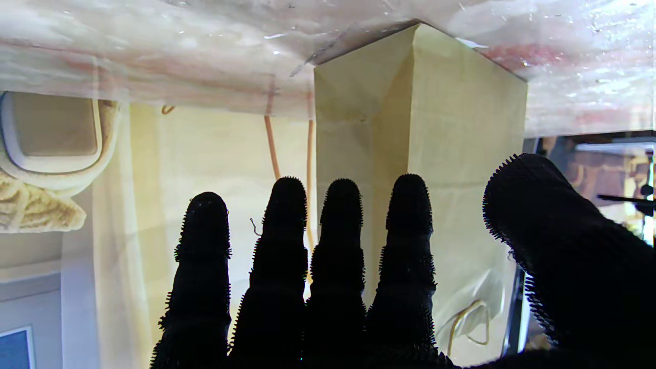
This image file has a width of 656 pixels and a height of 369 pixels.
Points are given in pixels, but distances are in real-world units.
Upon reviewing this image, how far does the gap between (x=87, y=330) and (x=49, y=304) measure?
5.6 centimetres

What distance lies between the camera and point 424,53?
185mm

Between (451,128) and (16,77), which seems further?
(16,77)

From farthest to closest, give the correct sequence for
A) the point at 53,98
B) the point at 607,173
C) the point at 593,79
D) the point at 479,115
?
the point at 607,173 → the point at 53,98 → the point at 593,79 → the point at 479,115

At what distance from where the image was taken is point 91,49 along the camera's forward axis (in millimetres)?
217

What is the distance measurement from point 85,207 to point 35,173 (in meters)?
0.07

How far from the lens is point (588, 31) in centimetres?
18.8

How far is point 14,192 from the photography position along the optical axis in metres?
0.36

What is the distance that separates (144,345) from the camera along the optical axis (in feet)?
1.31

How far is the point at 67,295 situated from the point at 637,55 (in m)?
0.66

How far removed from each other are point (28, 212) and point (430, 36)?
511 millimetres

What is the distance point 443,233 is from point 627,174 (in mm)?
2880

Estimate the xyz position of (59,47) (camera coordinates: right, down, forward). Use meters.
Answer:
(-0.204, -0.108, 0.213)

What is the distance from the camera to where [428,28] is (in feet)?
0.59

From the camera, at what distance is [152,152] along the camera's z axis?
0.46 meters

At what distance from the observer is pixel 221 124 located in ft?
1.69

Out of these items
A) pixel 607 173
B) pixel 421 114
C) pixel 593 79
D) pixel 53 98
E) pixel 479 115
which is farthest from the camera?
pixel 607 173

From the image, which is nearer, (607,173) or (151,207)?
(151,207)

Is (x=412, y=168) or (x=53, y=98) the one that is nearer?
(x=412, y=168)

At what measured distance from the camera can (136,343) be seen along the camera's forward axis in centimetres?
39.3

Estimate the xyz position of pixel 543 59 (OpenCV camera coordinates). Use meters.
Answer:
(0.189, -0.110, 0.238)

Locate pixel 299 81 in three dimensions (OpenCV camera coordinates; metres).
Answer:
(-0.026, -0.113, 0.299)

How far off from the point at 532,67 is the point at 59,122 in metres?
0.58
